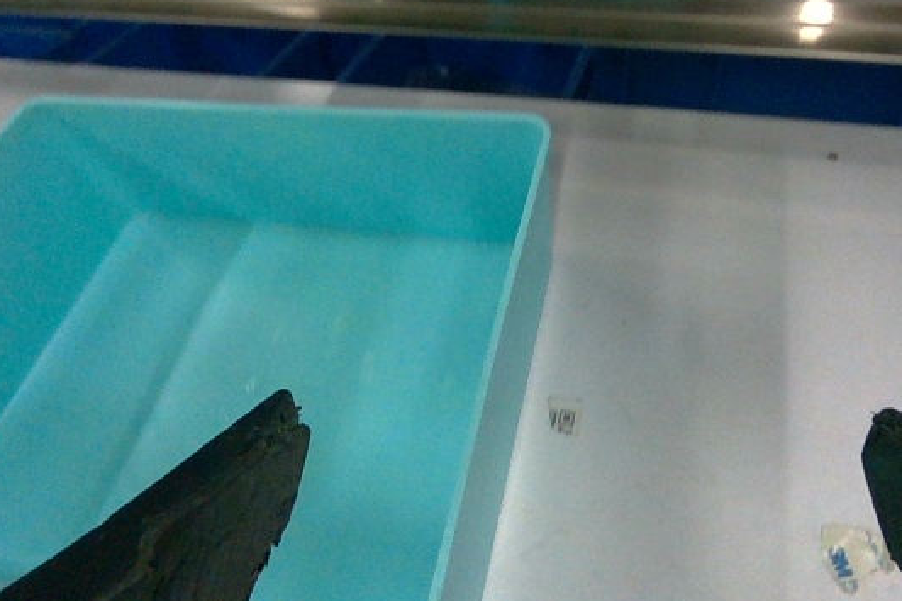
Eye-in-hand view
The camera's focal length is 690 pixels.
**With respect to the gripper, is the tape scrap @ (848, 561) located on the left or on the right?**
right

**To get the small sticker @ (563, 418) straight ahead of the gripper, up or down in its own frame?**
down

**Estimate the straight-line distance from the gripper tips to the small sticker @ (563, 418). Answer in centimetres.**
25.4

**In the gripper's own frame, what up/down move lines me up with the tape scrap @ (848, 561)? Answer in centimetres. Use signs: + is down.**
19.3

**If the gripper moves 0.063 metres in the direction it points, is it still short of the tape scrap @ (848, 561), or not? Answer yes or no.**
Yes.

